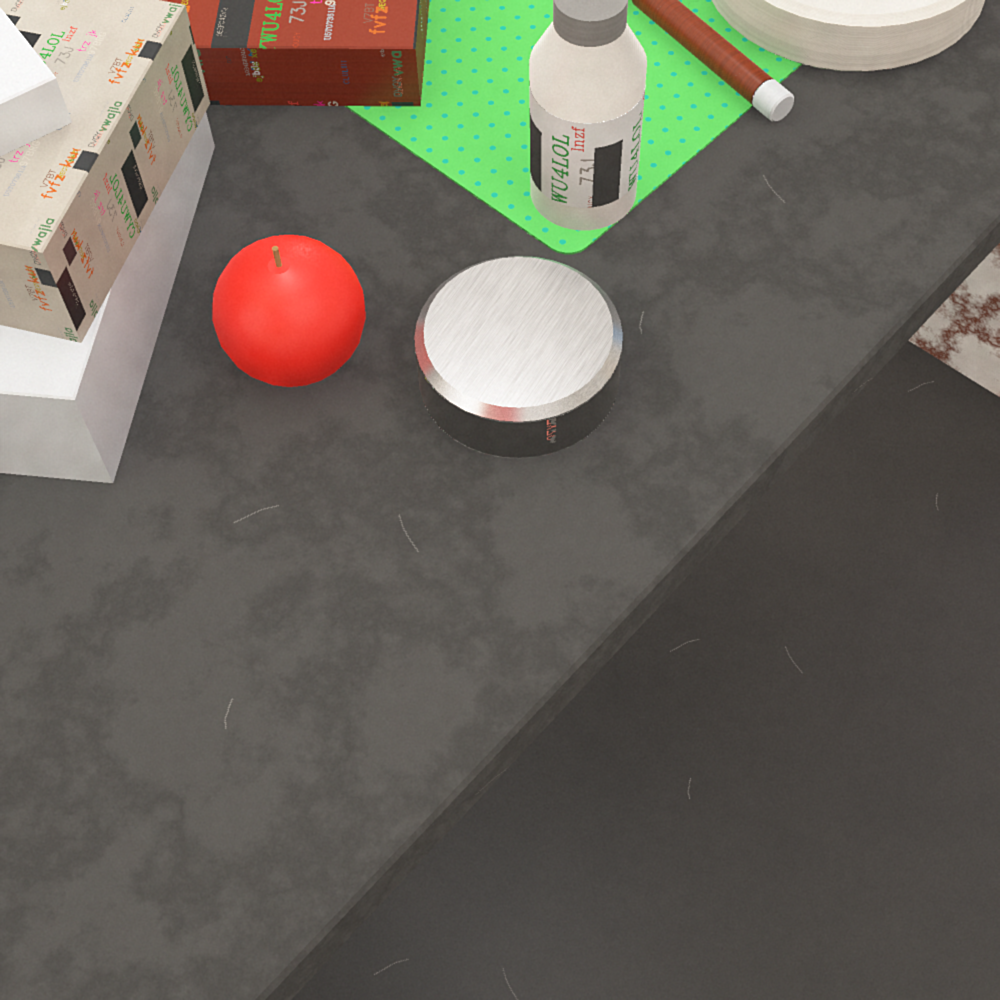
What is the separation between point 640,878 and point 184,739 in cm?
78.9

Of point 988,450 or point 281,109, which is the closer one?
point 281,109

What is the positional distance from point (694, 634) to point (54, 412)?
90.4cm

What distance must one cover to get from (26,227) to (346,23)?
0.228 m

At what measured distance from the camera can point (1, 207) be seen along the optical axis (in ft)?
1.743

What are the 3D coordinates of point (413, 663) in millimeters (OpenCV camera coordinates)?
(-33, 62, 559)

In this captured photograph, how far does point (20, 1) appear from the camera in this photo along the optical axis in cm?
58.9

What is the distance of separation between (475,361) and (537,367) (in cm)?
2.5

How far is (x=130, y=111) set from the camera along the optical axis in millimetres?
562

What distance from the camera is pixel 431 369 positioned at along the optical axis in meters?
0.589

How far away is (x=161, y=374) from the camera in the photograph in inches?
24.91

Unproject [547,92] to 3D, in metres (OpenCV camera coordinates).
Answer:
(0.020, -0.168, 0.607)

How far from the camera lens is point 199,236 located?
2.209 ft

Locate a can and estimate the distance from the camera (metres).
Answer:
(518, 356), 0.590 metres

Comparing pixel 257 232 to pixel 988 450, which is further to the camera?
pixel 988 450

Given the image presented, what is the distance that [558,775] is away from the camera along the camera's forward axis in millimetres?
1310

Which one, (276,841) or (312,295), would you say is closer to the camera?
(276,841)

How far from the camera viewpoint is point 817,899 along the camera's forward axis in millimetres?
1247
